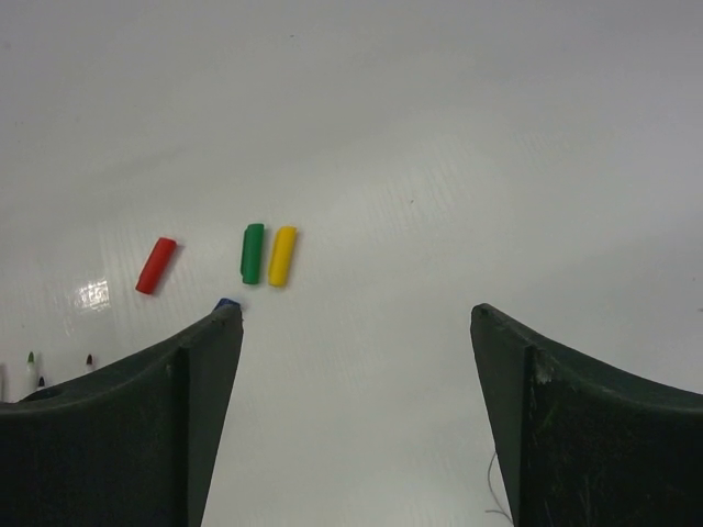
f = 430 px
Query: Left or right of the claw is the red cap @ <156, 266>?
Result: left
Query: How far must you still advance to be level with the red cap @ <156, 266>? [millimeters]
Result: 107
